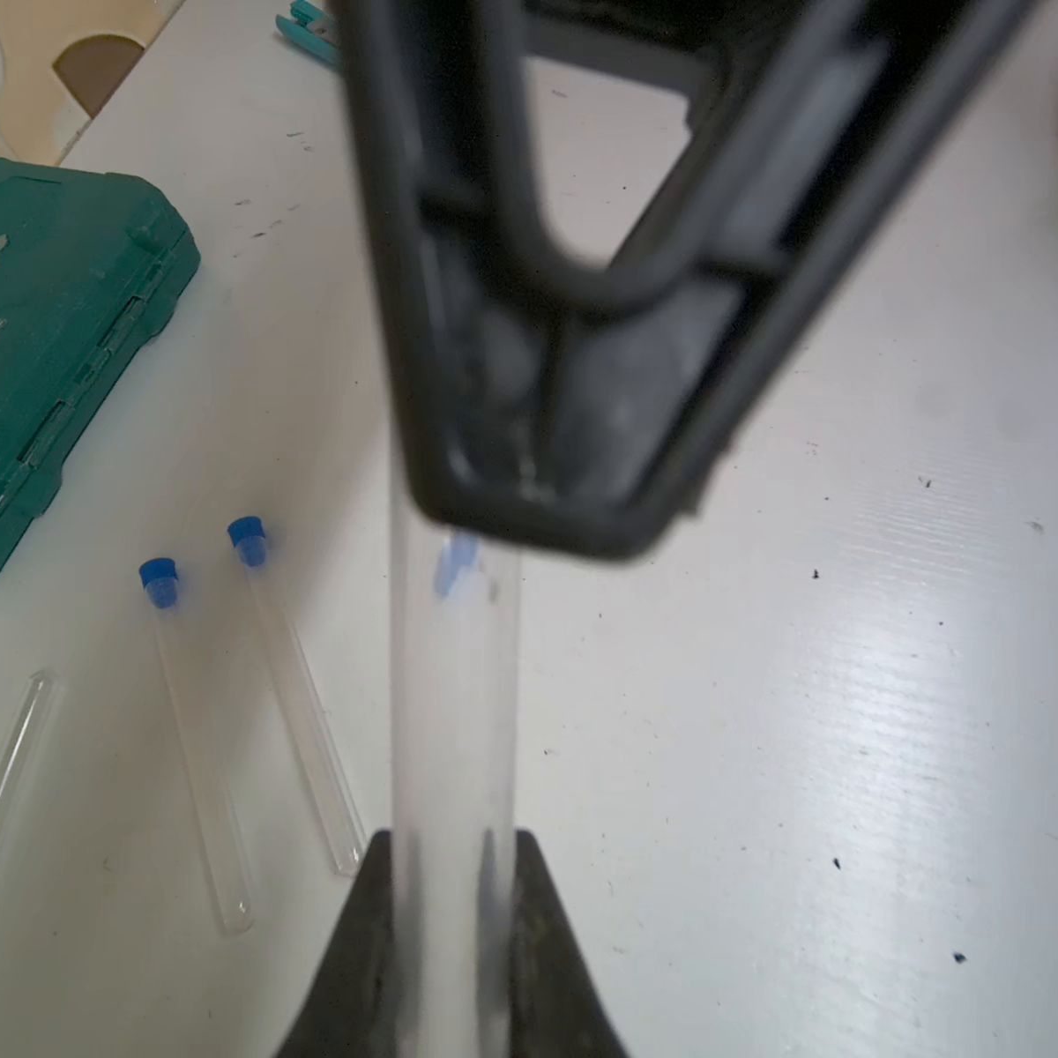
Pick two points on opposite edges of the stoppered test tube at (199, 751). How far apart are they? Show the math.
Actual size ≈ 16.1 cm
Edges: (156, 558), (241, 932)
Apparent size = √((241 − 156)² + (932 − 558)²) = 384 px
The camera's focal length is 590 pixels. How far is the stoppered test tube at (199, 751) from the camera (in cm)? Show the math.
Distance from the camera = focal length × actual size / apparent size = 590 × 16.1 / 384 = 24.7 cm
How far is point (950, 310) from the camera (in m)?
0.293
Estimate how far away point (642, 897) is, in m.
0.214
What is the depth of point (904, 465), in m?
0.264
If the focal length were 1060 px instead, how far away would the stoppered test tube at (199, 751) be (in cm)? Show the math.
Distance from the camera = focal length × actual size / apparent size = 1060 × 16.1 / 384 = 44.4 cm
